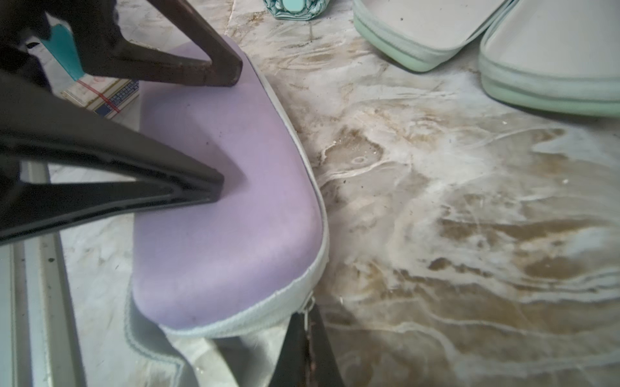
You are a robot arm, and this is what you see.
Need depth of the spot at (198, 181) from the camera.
7.5 cm

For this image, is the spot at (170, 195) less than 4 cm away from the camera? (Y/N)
N

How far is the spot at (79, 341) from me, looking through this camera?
11.8 cm

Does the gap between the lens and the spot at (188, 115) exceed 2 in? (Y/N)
Y

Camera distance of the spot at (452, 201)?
11.2 cm

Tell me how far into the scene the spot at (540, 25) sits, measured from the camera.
14.3 cm

